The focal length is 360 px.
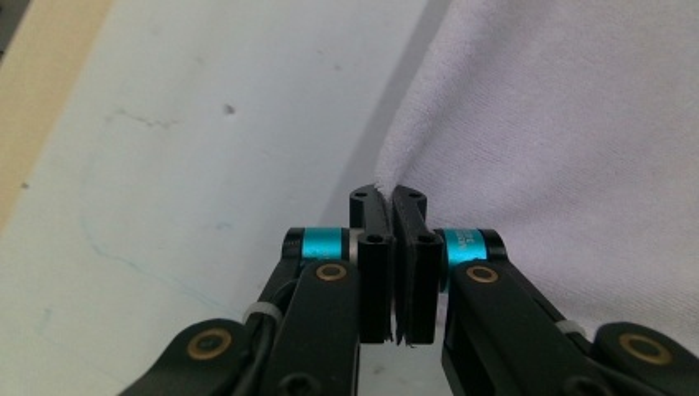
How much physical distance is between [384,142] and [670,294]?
121 millimetres

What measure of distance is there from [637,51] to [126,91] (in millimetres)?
249

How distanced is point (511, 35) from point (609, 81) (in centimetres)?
4.6

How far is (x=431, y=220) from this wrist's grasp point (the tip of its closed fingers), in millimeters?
50

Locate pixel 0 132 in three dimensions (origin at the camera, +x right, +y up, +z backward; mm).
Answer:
(-202, 38, -206)

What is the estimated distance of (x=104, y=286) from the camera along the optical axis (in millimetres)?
182

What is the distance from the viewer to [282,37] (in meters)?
0.18

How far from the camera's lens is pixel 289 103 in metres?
0.18

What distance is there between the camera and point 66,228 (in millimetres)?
188

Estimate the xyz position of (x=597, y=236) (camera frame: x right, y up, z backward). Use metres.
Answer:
(0.098, -0.015, -0.141)

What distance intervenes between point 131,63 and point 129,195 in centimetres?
7.3

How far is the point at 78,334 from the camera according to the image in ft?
0.59

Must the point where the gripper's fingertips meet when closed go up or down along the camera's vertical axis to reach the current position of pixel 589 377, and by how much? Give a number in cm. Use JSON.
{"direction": "down", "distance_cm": 1.7}

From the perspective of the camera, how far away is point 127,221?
0.603 ft

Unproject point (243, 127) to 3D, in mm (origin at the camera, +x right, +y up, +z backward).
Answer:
(-54, 35, -180)

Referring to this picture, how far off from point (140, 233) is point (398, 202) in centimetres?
14.5

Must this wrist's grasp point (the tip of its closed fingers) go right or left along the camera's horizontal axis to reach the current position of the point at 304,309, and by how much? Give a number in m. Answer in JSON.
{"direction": "left", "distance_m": 0.018}

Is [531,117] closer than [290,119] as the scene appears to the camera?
Yes

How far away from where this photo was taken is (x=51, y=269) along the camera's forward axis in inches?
7.37

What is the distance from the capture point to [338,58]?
0.579 feet

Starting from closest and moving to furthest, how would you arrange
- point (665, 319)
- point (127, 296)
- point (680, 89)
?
1. point (665, 319)
2. point (680, 89)
3. point (127, 296)

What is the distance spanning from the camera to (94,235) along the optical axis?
0.19m

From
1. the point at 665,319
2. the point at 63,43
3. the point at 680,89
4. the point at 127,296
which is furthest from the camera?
the point at 63,43

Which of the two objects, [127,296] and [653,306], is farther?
[127,296]

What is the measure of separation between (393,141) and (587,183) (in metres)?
0.08

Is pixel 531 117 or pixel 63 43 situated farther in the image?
pixel 63 43

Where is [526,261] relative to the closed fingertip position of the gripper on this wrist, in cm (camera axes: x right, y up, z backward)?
(6.1, -1.8, -2.8)
